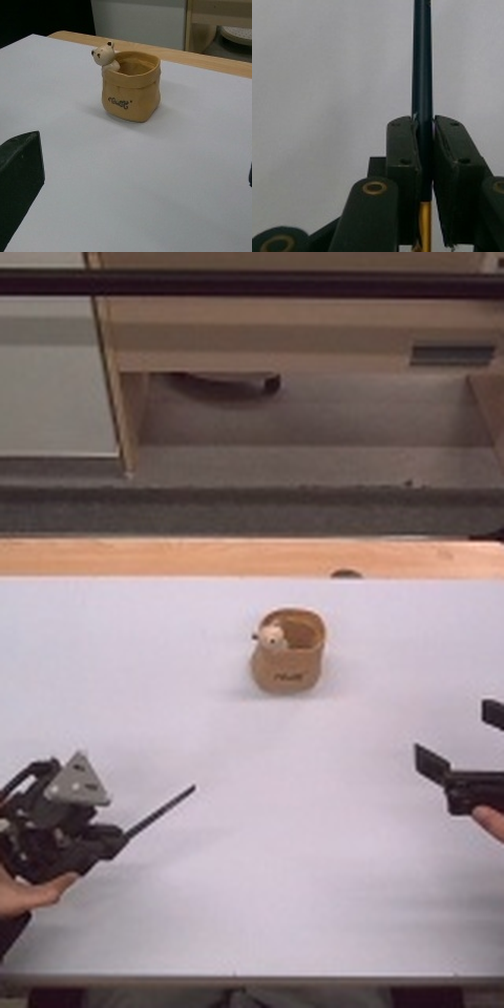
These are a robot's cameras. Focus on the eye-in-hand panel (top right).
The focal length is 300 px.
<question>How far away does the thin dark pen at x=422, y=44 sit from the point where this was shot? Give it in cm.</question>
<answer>About 9.5 cm from the camera.</answer>
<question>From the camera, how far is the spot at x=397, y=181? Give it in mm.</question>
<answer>I'd say 76 mm.</answer>
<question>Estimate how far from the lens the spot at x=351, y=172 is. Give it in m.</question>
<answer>The camera is 0.150 m from the spot at x=351, y=172.</answer>
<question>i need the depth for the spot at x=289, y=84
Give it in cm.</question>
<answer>Approximately 16.3 cm.</answer>
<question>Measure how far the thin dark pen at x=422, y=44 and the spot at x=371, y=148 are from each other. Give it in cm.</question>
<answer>It's about 7.1 cm.</answer>
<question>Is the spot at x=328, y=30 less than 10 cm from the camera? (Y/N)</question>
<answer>N</answer>
